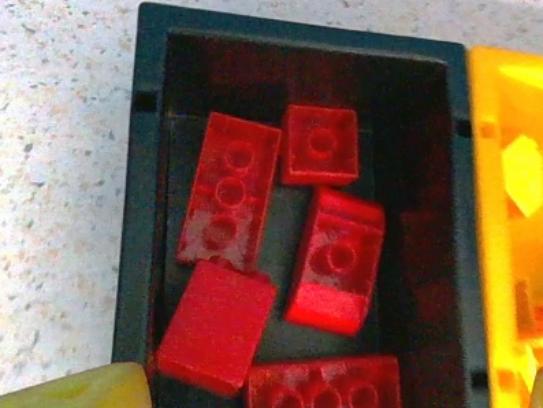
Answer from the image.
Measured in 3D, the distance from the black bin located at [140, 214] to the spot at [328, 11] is 6.6 inches.
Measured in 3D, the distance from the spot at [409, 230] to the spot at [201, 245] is 3.4 inches.
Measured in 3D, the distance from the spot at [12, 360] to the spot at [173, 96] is 4.8 inches.
